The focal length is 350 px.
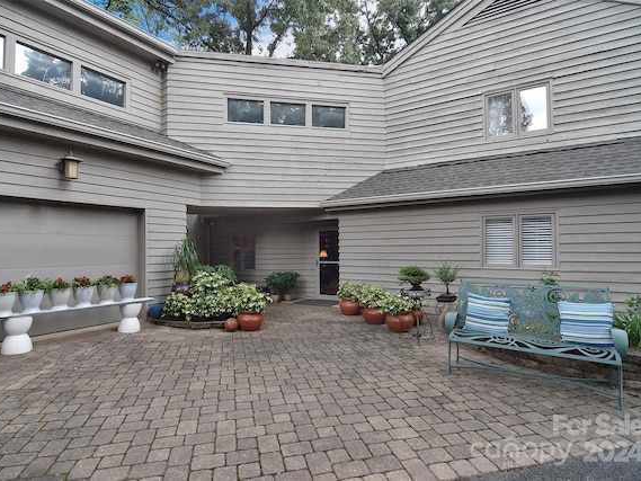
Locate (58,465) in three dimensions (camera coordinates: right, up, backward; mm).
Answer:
(-1700, -1457, -2214)

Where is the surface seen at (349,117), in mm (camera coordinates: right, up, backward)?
(752, 3201, -9180)

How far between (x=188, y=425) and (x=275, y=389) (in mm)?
954

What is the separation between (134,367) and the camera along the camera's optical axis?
4.09m

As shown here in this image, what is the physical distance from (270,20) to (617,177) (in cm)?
1517

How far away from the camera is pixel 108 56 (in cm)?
709

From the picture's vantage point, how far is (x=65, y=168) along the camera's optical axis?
209 inches

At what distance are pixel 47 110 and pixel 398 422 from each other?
6320 mm

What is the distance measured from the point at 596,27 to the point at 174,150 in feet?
28.1

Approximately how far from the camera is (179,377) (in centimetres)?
378

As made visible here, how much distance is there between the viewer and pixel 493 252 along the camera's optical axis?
6961mm

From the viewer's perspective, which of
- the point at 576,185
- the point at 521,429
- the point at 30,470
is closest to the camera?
the point at 30,470

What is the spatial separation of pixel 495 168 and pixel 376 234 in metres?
2.80

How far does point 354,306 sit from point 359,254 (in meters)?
1.56

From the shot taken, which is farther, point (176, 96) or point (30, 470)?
point (176, 96)

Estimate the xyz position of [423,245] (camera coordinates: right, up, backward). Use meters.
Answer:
(2.21, -0.10, -7.67)

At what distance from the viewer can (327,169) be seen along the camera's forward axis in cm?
900

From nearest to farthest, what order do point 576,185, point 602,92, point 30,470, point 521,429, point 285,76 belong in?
point 30,470, point 521,429, point 576,185, point 602,92, point 285,76

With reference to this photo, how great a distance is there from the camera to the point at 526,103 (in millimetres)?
7661

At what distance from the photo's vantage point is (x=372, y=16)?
57.6 feet

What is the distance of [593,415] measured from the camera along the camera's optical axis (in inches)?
120

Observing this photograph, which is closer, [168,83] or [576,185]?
[576,185]
